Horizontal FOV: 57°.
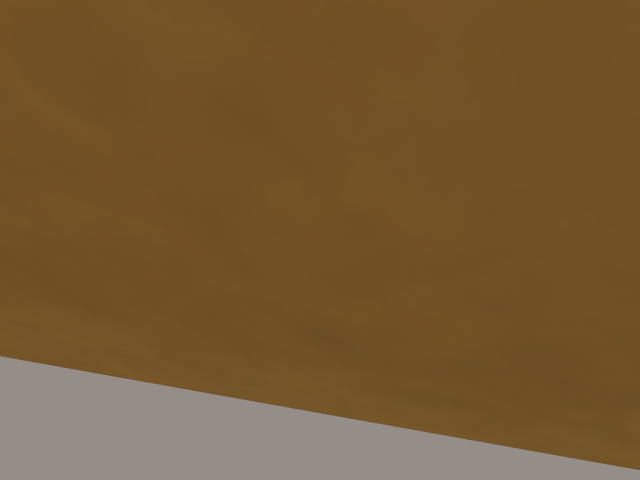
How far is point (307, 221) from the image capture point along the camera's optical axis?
3.695 ft

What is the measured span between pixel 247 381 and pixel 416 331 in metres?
0.999

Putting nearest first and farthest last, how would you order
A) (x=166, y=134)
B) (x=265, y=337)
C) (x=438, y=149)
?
(x=438, y=149) → (x=166, y=134) → (x=265, y=337)

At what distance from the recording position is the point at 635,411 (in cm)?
148.5

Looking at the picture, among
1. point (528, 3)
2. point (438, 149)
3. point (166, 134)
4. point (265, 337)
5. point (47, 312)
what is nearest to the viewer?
point (528, 3)

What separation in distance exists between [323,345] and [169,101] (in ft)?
3.101

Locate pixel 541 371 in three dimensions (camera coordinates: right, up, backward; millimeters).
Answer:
(539, -320, -1430)

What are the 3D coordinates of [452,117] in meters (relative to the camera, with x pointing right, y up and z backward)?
(0.180, 0.166, -0.797)

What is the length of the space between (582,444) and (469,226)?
1.181 metres

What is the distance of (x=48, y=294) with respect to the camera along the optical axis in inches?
77.19

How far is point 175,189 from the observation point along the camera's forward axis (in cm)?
115.6

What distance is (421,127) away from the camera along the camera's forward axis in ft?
2.720

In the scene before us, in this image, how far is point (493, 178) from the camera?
88.0 centimetres

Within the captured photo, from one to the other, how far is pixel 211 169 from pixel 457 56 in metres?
0.514

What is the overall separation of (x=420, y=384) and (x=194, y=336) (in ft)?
2.434

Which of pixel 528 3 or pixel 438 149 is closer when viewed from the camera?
pixel 528 3

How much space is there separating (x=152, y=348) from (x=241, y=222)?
117.7cm

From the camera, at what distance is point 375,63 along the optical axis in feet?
2.471

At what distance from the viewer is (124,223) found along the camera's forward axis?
1.347 meters

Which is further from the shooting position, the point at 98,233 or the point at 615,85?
the point at 98,233

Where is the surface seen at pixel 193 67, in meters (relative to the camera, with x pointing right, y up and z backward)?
(-0.183, 0.249, -0.849)

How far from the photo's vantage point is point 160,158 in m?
1.076

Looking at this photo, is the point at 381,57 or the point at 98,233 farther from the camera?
the point at 98,233
